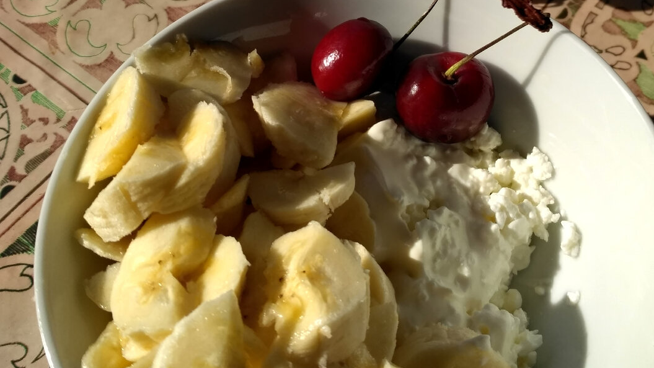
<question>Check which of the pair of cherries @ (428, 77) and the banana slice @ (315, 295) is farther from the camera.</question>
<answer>The pair of cherries.</answer>
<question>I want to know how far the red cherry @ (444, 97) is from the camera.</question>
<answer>0.257 meters.</answer>
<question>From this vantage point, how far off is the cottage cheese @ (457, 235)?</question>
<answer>0.252 meters.</answer>
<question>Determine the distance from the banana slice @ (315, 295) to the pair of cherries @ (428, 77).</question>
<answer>0.067 meters.</answer>
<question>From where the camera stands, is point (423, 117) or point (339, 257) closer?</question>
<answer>Point (339, 257).</answer>
